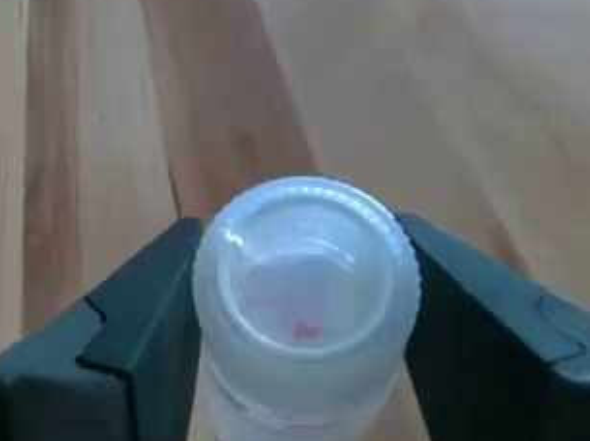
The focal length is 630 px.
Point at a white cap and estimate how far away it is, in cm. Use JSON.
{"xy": [302, 293], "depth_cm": 8.9}
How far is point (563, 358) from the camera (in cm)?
6.0
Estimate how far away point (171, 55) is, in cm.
22.5
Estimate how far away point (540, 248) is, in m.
0.165
